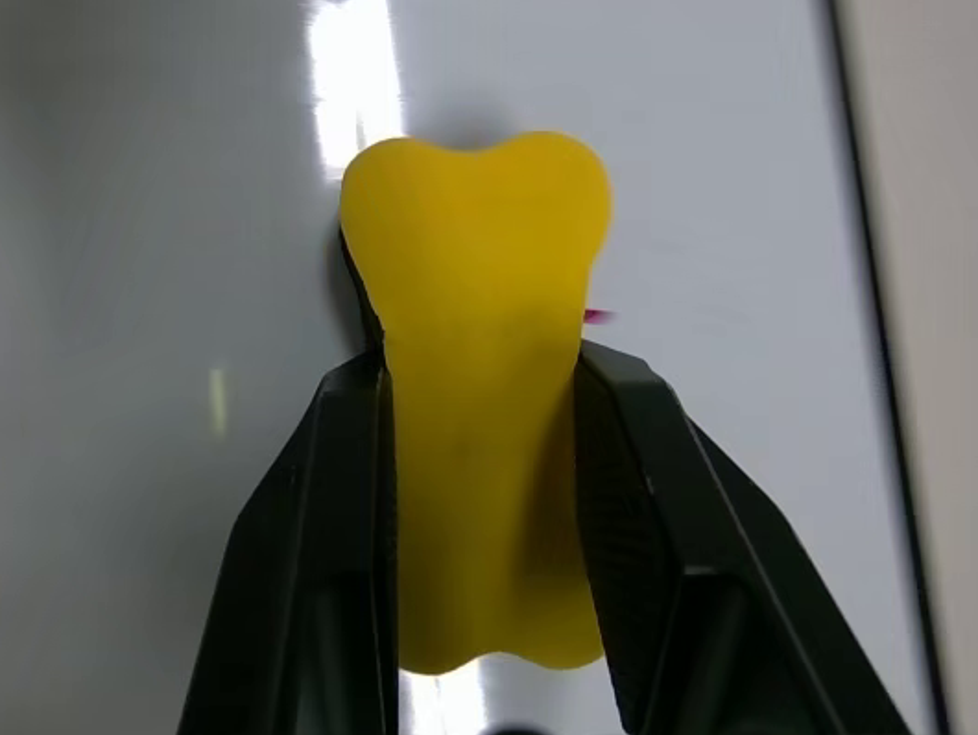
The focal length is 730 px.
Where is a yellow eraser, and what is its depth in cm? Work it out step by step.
Location: (480, 401)
Opposite edges: (472, 150), (497, 650)
Size in pixels = sqrt((497 - 472)^2 + (650 - 150)^2) = 501 px
True size ≈ 6.3 cm
Depth = focal length * true size / size in pixels = 730 * 6.3 / 501 = 9.2 cm
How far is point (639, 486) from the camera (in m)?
0.068
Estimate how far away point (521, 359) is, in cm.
8.9
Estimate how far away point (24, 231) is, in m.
0.098
